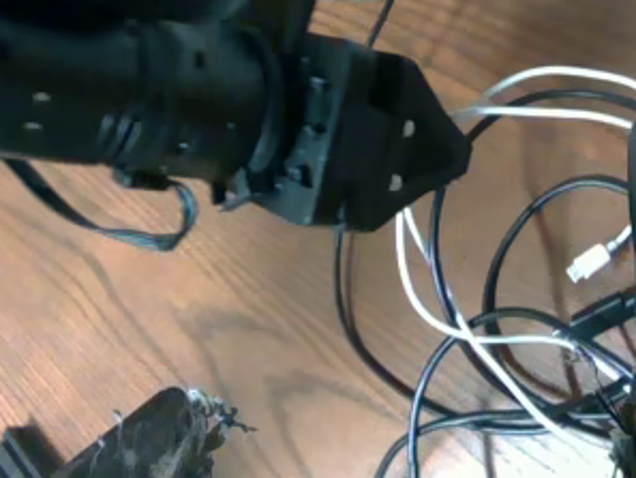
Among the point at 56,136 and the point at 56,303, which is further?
the point at 56,303

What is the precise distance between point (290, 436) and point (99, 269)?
0.260m

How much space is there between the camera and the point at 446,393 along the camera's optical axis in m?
0.394

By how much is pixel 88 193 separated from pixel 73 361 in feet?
0.495

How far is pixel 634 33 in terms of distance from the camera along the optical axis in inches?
14.05

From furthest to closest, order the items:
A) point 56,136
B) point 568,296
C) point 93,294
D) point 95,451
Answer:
point 93,294
point 568,296
point 56,136
point 95,451

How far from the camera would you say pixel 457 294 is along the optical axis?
0.401 meters

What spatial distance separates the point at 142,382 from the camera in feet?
1.851

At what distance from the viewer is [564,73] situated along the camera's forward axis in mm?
380

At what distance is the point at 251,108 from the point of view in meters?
0.233

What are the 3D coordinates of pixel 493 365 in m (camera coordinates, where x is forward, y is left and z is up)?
(0.367, -0.094, -0.067)

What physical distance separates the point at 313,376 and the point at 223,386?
8.2cm

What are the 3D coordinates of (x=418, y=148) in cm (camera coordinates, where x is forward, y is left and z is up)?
(26.9, -4.0, 3.5)

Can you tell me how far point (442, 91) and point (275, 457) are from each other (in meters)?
0.260

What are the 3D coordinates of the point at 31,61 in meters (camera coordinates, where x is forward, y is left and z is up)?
(0.186, 0.074, 0.047)

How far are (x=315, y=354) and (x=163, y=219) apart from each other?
199mm

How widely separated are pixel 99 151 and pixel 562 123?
263 mm

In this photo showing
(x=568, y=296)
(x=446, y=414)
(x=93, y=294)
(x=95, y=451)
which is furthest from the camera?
(x=93, y=294)

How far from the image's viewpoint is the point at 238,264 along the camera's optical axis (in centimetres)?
52.0

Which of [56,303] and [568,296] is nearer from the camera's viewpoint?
[568,296]

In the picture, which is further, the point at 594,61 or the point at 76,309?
the point at 76,309

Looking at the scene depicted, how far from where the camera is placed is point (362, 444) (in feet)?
1.391

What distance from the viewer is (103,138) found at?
20.8cm
